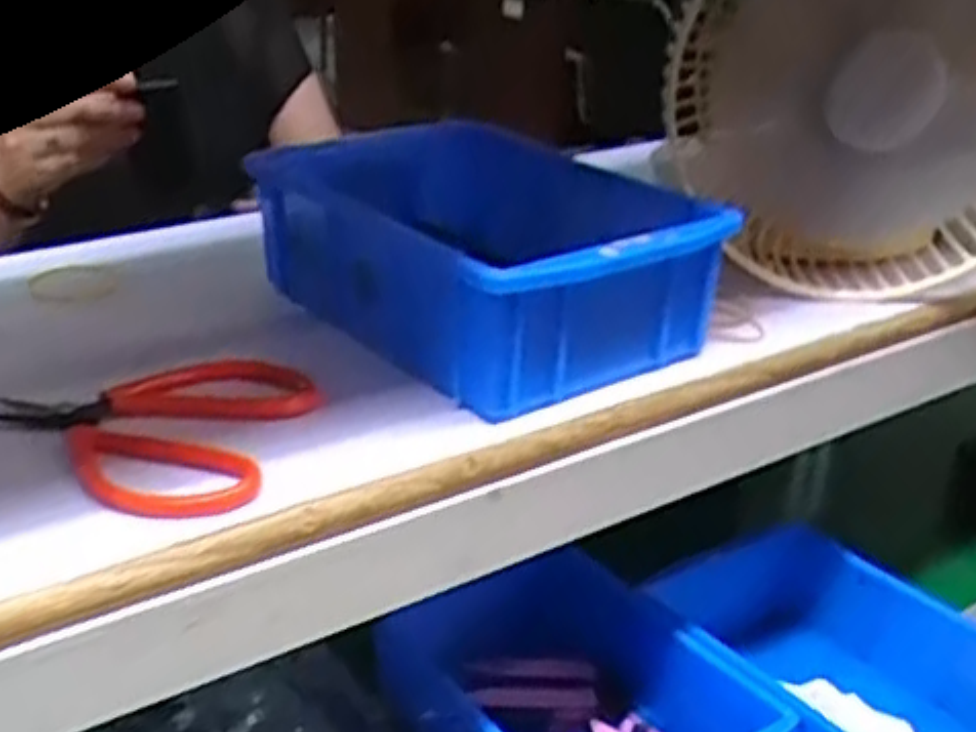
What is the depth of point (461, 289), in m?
0.479
